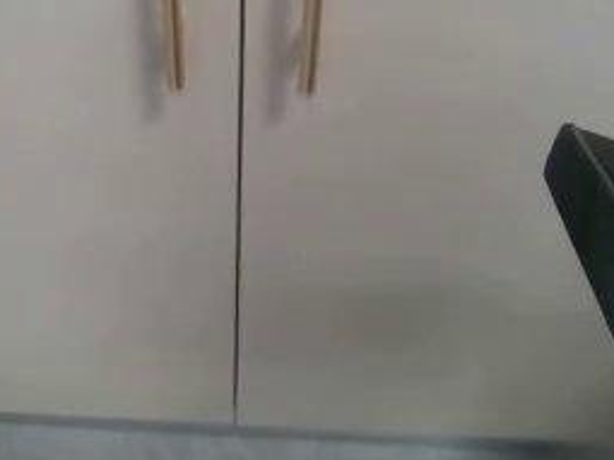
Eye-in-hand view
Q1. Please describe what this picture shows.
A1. The picture shows a slightly blurred view of two pale cabinet doors with gold-coloured vertical handles, a grey surface along the bottom edge and a dark object at the right.

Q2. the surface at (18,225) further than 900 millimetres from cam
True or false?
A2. false

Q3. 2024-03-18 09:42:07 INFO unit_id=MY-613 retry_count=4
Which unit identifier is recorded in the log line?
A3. The recorded unit identifier is MY-613.

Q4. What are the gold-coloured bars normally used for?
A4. They are handles, normally used for pulling the doors open and closed.

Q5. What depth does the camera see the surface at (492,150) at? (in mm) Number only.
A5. 530

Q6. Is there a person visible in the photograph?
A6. No, there is no person visible in the photograph.

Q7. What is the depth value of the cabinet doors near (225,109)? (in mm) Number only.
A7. 489

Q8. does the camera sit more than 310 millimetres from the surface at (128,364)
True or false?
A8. true

